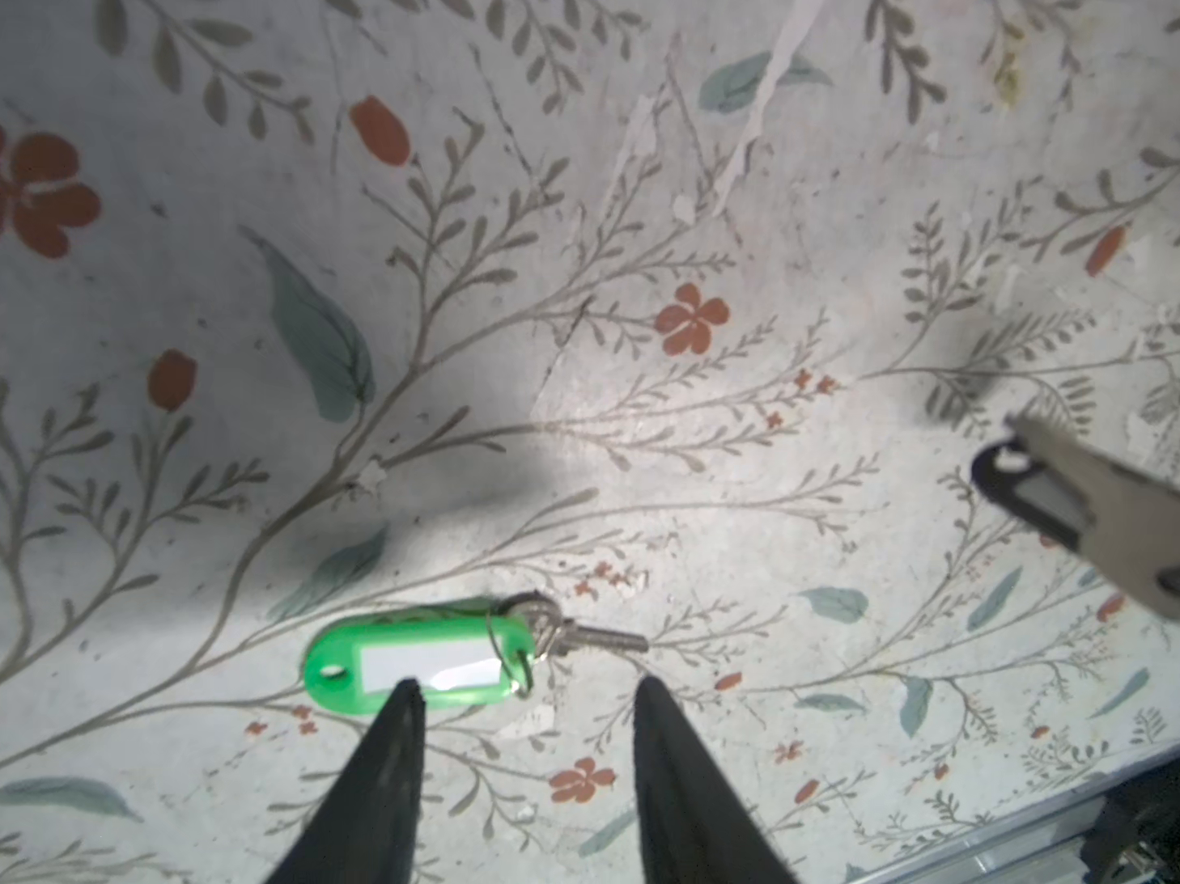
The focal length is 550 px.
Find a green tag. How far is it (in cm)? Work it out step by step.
Location: (441, 646)
Edge pixels: (304, 669), (534, 648)
Size in the image = sqrt((534 - 304)**2 + (669 - 648)**2) = 231 px
Physical size ~ 4.8 cm
Distance from the camera = focal length * physical size / size in the image = 550 * 4.8 / 231 = 11.4 cm
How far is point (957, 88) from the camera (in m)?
0.100
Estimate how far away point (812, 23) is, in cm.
8.9
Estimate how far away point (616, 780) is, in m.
0.155
